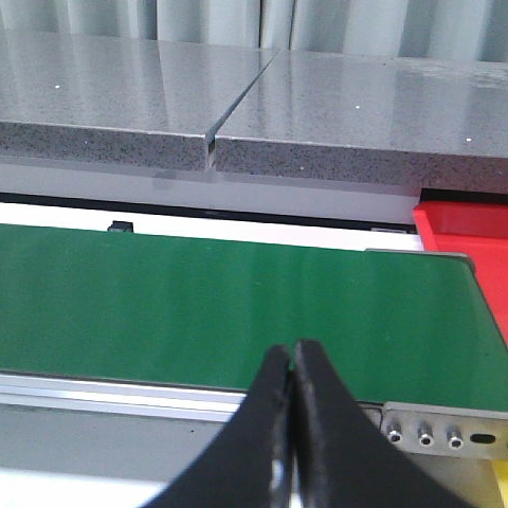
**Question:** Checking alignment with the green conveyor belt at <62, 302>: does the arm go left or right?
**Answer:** left

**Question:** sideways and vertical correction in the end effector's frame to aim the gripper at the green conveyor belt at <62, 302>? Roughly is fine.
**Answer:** 14 centimetres to the left / 7 centimetres down

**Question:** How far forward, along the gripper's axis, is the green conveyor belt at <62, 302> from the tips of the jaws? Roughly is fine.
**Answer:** 18 centimetres

